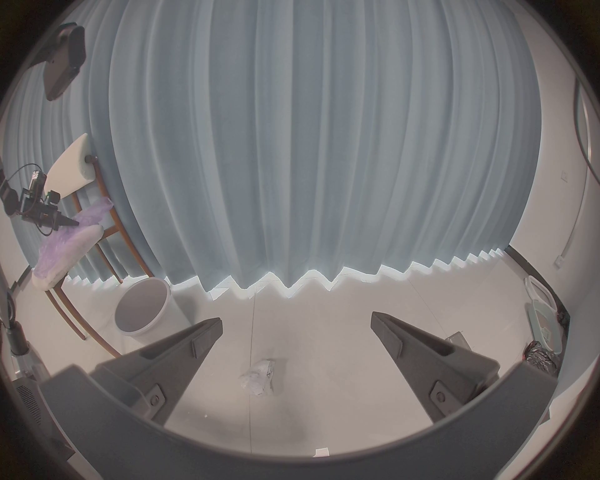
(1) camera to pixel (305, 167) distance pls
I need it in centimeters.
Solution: 47.0
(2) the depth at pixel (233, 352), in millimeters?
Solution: 483
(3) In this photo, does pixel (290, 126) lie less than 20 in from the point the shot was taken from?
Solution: yes
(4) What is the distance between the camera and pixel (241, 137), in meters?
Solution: 0.413
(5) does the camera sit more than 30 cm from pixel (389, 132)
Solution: yes
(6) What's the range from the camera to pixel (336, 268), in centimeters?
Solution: 69.3
